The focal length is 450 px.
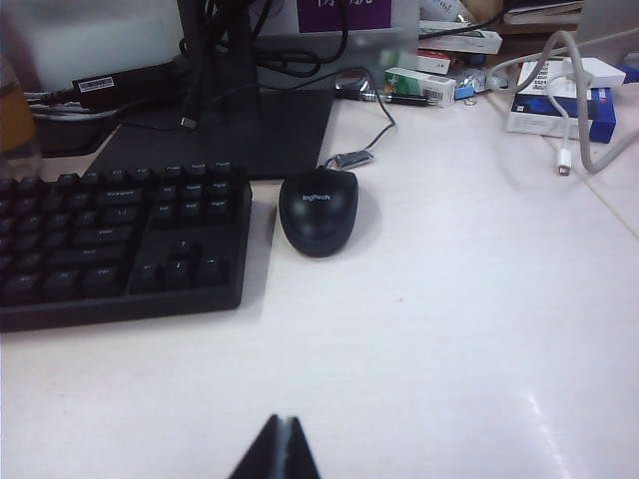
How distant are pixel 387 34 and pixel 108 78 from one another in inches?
13.30

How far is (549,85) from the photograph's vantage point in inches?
19.60

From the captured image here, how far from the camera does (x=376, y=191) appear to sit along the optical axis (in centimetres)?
39.9

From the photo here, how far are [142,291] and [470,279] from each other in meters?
0.210

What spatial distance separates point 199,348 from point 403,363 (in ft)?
0.393

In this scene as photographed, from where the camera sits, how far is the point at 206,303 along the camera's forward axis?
0.924ft

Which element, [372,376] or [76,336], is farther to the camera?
[76,336]

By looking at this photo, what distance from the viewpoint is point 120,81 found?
0.537 metres

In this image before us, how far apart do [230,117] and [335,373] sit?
0.366 metres

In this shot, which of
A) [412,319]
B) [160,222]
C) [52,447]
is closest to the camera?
[52,447]

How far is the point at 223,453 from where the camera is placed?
218 millimetres

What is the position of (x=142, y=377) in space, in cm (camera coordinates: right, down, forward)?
(-10.4, 7.7, 25.5)

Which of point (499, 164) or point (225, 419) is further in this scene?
point (499, 164)

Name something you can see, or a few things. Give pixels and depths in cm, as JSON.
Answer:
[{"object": "table", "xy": [448, 329], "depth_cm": 27.0}, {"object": "black mouse", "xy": [319, 209], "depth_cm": 32.5}]

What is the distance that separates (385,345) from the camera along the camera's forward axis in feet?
0.862

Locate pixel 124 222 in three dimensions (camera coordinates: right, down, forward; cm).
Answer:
(-14.2, -1.3, 31.6)

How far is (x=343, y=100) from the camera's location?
0.580 metres

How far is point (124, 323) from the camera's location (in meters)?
0.289
